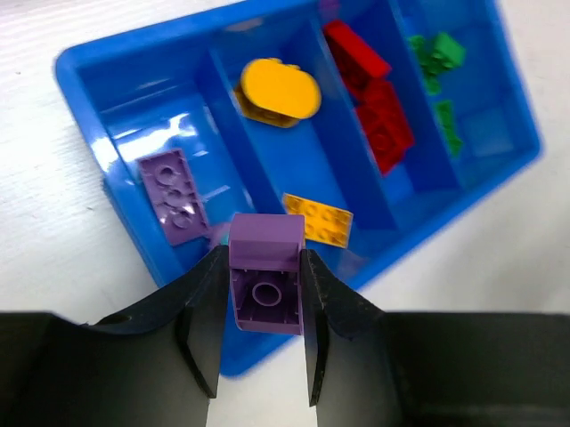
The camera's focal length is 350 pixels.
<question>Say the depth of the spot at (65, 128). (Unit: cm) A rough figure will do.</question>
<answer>Looks like 24 centimeters.</answer>
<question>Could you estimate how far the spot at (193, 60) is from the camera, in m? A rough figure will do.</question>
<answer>The camera is 0.23 meters from the spot at (193, 60).</answer>
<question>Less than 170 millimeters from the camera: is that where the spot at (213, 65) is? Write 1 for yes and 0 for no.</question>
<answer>0</answer>
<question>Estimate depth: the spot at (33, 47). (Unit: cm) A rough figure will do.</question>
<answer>Estimated at 24 centimeters.</answer>
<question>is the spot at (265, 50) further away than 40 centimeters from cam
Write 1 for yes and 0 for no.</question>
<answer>0</answer>
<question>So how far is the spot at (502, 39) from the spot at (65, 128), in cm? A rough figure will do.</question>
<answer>37 centimeters or so.</answer>
